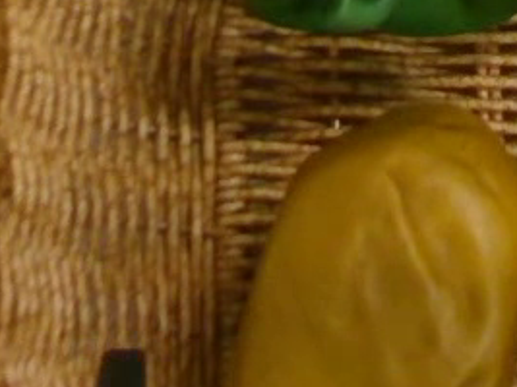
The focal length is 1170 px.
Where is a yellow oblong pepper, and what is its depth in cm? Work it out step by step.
Position in the image: (390, 331)
Opposite edges: (248, 299), (513, 369)
Span in pixels = √((513 − 248)² + (369 − 299)²) = 274 px
Physical span ≈ 4.7 cm
Distance from the camera = focal length × physical span / span in pixels = 1170 × 4.7 / 274 = 20.1 cm
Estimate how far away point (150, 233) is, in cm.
25.4
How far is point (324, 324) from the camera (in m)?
0.201
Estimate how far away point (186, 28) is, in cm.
26.6
